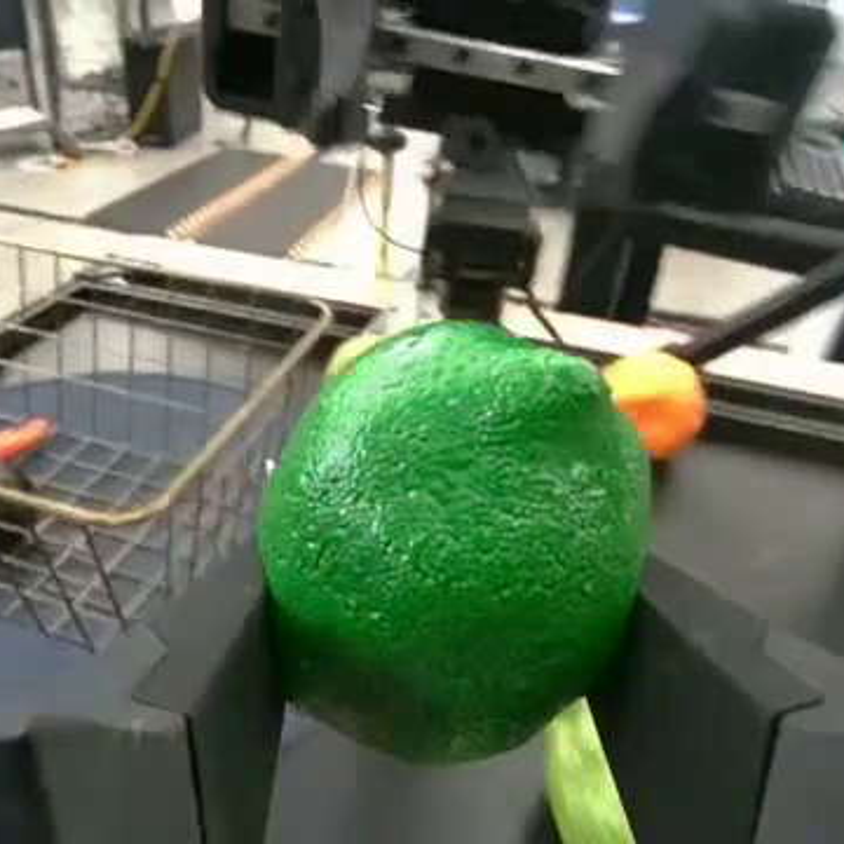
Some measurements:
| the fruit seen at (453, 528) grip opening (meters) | 0.042 |
